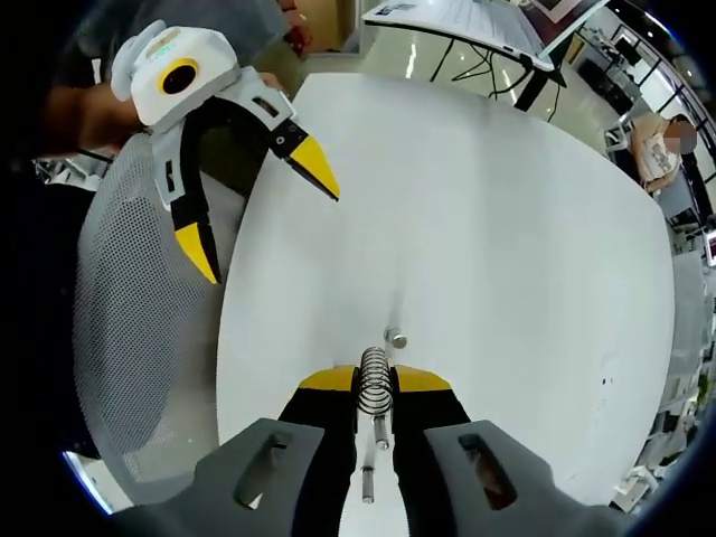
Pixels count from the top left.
**Tell me the distance between pixel column 535, row 235 and pixel column 476, row 216. Use cm. Roughly is fine. Return JSON.**
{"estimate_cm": 9}

**How much distance separates the camera from pixel column 489, row 82 in cm? Roughly is fine. Return JSON.**
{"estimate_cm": 127}

**Estimate the extra distance from the camera to pixel column 535, row 235 compared with pixel column 180, row 305. Use cm. Roughly is fine. Return JSON.**
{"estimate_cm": 5}

**What's the z-distance of pixel column 431, row 196 from the camera in cm? Roughly is fine. Return JSON.**
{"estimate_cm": 26}

**Distance, pixel column 489, row 82 to pixel column 431, row 196 in cm? Roughly is fine. Return JSON.**
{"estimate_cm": 192}

**Distance from camera to pixel column 266, row 95: does it exceed 7cm? Return JSON.**
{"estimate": true}

**Work out how far pixel column 350, row 290 is from the camera's viewpoint. Use cm. Roughly is fine. Return JSON.**
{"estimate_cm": 24}

**Find the depth of pixel column 476, row 216. Use cm. Roughly is fine. Return JSON.**
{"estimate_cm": 26}

